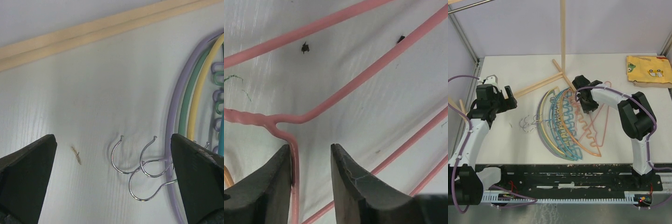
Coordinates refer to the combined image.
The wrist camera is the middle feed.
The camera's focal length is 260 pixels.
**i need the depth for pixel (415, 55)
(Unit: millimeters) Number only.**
138

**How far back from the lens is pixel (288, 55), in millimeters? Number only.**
120

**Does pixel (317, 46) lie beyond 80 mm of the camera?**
Yes.

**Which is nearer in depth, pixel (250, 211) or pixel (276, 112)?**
pixel (250, 211)

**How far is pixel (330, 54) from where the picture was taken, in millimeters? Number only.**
125

